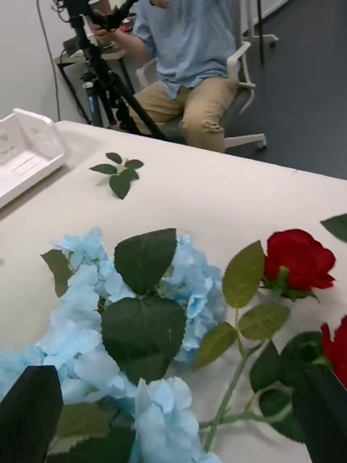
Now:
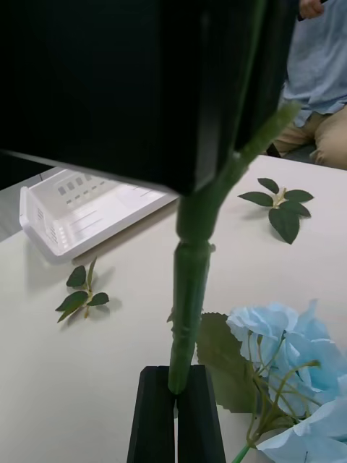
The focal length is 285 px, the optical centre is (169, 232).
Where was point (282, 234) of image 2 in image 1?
[117, 193]
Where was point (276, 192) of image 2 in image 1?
[120, 162]
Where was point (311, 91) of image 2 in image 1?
[176, 67]
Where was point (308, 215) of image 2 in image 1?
[137, 178]
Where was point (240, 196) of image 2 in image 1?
[91, 168]
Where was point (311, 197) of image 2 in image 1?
[142, 164]
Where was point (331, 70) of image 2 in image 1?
[189, 49]
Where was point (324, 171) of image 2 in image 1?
[155, 143]
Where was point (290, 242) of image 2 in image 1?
[122, 199]
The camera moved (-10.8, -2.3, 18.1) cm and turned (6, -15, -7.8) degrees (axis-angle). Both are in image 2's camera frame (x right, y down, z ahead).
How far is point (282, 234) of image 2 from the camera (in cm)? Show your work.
Match in image 1: (117, 193)
Lens distortion: small
Corrected for the turn = (117, 193) rotated by (-6, 15, 7.8) degrees = (196, 222)
Disparity in x = 196 - 282 = -86 px
Pixels from centre = 196 - 169 = 27 px
Depth = (focal length × move right - pixels from centre × move ahead) / disparity = (285 × (-10.8) - 27 × 18.1) / (-86) = (-3078 - 488.7) / (-86) = -3566.7 / (-86) = 41.5 cm
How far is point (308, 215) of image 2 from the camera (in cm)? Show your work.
Match in image 1: (137, 178)
Lens distortion: small
Corrected for the turn = (137, 178) rotated by (-6, 15, 7.8) degrees = (217, 209)
Disparity in x = 217 - 308 = -91 px
Pixels from centre = 217 - 169 = 48 px
Depth = (focal length × move right - pixels from centre × move ahead) / disparity = (285 × (-10.8) - 48 × 18.1) / (-91) = (-3078 - 868.8) / (-91) = -3946.8 / (-91) = 43.4 cm
